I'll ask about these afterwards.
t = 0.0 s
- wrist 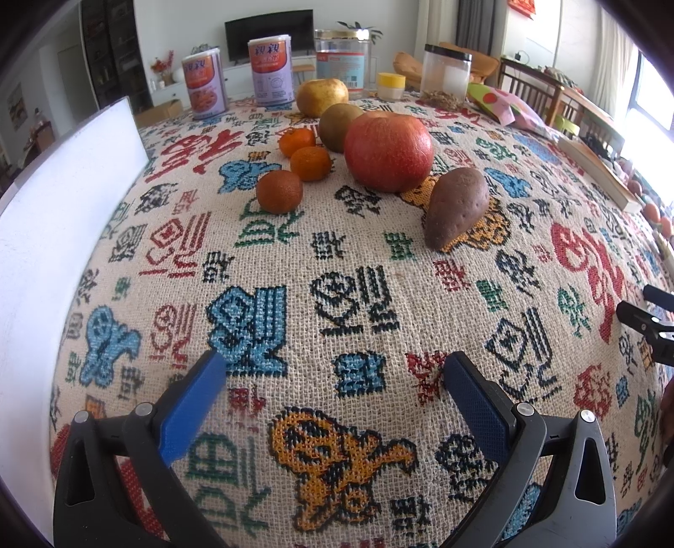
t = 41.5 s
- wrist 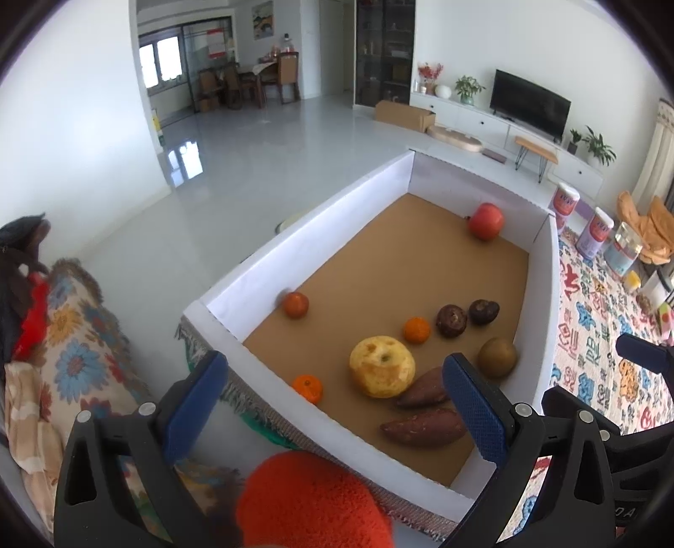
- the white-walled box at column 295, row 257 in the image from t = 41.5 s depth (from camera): 302 mm
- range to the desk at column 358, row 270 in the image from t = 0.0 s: 142 mm
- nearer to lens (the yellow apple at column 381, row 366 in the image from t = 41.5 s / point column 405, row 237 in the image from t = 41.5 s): The yellow apple at column 381, row 366 in the image from t = 41.5 s
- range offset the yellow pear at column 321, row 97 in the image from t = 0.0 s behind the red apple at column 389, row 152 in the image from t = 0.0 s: 105 mm
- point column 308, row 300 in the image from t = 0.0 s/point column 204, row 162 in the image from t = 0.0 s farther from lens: Point column 204, row 162 in the image from t = 0.0 s
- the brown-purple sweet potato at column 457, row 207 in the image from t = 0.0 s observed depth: 136 mm
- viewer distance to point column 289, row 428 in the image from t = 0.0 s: 95 mm
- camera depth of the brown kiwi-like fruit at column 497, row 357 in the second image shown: 236 mm
